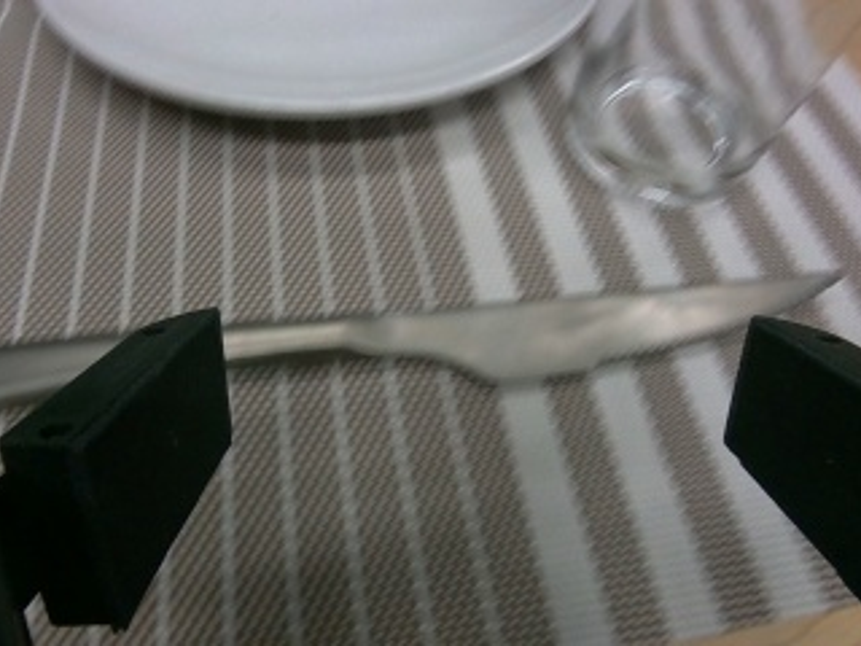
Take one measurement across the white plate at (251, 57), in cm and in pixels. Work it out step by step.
Physical size ≈ 13.1 cm
Edges: (87, 57), (539, 57)
Size in pixels = 539 − 87 = 452 px
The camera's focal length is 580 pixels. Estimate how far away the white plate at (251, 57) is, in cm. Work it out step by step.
Depth = focal length × physical size / size in pixels = 580 × 13.1 / 452 = 16.8 cm
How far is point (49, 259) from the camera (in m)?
0.15
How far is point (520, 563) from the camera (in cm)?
12.0
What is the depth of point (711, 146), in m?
0.15
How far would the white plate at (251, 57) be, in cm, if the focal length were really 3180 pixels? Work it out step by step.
Depth = focal length × physical size / size in pixels = 3180 × 13.1 / 452 = 92.2 cm
